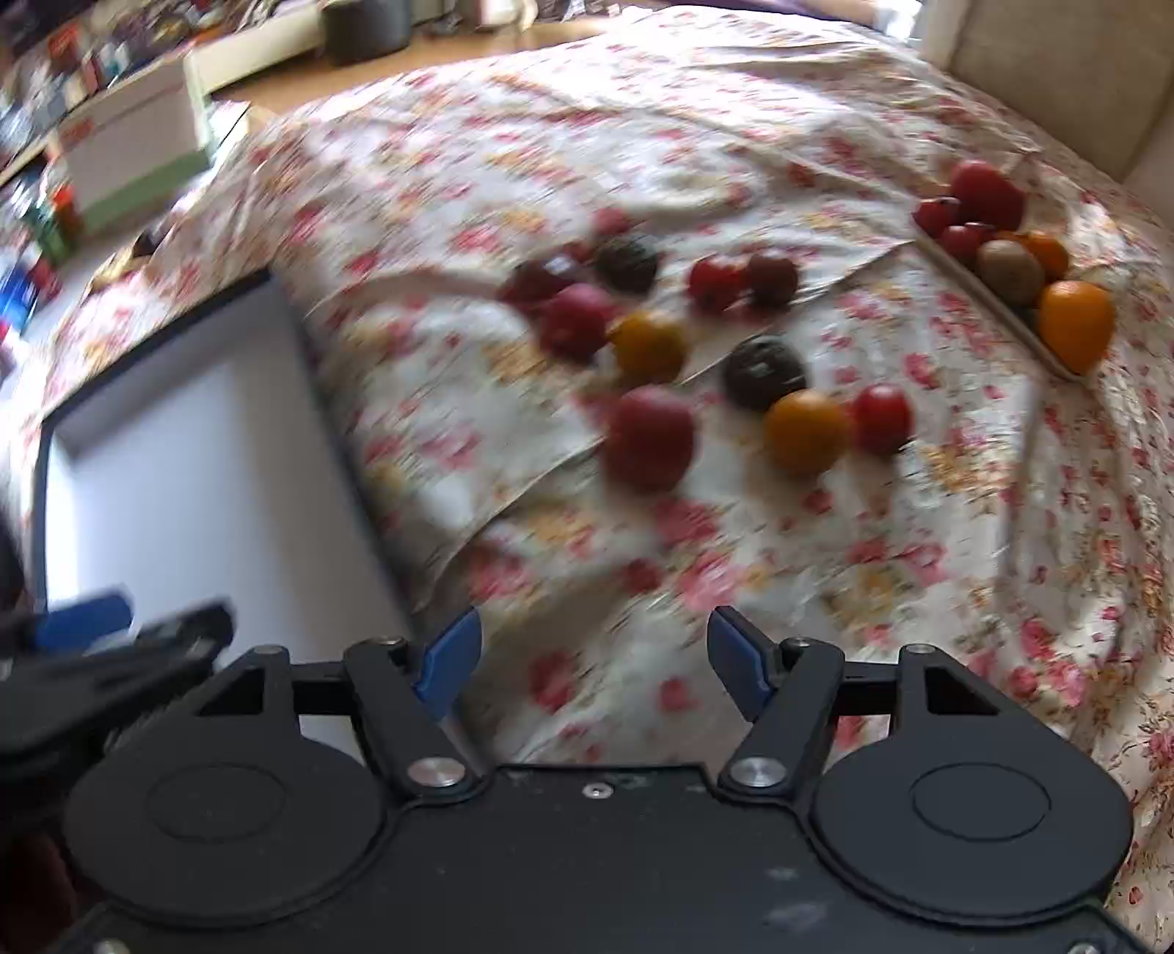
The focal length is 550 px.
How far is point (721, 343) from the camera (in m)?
0.279
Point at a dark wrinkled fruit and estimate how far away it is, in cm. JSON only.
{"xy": [625, 263], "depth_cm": 29.3}
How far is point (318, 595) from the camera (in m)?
0.226
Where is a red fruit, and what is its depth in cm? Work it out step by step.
Position in the image: (650, 442)
Edge pixels: (638, 489), (663, 387)
Apparent size = √((663 - 638)² + (489 - 387)²) = 105 px
True size ≈ 4.3 cm
Distance = focal length · true size / apparent size = 550 · 4.3 / 105 = 22.5 cm
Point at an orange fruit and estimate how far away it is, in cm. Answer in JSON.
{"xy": [808, 425], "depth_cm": 21.8}
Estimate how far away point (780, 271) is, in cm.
28.0
